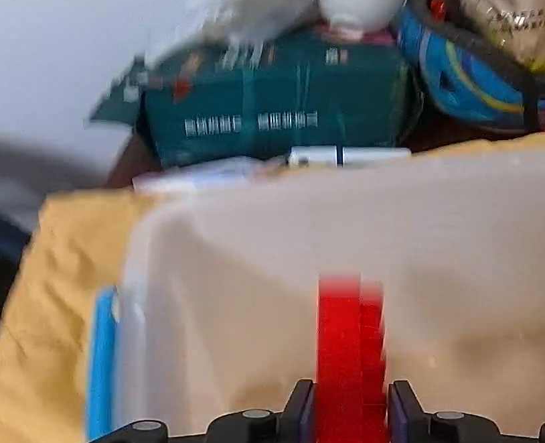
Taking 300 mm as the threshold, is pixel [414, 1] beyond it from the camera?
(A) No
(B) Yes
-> (B)
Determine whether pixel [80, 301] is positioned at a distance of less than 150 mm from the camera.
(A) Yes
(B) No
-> (B)
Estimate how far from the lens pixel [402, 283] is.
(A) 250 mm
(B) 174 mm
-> (A)
